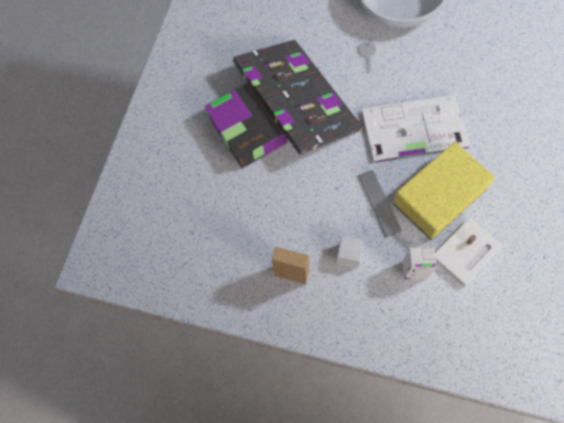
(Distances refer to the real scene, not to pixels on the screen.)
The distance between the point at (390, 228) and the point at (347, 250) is 7.2 centimetres.
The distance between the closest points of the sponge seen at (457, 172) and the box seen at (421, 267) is 2.7 centimetres.
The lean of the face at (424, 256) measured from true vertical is 90°.
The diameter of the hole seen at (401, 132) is 1.5 centimetres.
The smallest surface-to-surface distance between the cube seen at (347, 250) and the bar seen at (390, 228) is 3.4 centimetres.
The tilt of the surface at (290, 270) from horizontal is 90°.
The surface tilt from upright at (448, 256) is 90°.
